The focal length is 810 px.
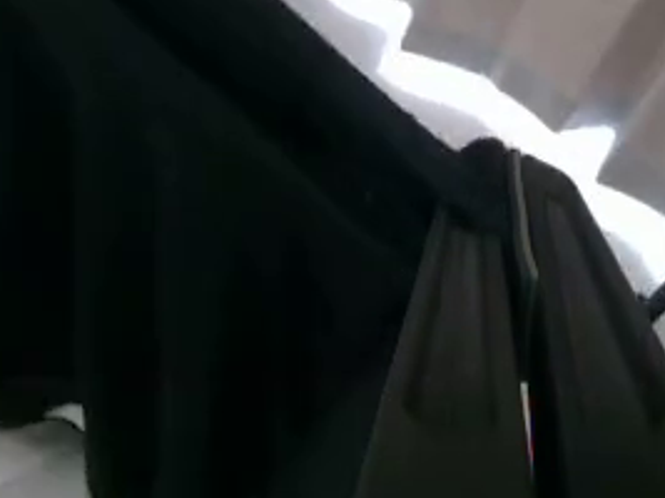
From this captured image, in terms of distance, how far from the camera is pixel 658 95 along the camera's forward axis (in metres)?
1.150

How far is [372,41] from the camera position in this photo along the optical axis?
4.544 ft

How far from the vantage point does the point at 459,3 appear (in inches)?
52.14

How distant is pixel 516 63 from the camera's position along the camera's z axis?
131.5cm

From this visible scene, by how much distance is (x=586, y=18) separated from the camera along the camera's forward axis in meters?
1.180

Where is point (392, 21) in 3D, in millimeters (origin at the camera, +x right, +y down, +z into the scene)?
(107, -406, 1409)

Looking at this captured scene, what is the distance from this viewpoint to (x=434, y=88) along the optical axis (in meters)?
1.352

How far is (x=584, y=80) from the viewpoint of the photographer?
1.241m

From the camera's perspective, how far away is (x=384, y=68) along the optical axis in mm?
1368

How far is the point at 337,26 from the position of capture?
139.5cm
